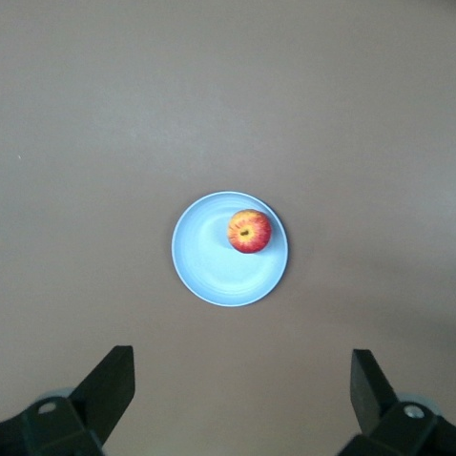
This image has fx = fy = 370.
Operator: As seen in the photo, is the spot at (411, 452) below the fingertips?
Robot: yes
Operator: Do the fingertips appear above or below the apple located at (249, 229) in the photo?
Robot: below
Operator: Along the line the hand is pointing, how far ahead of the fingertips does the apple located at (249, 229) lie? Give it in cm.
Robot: 43.2
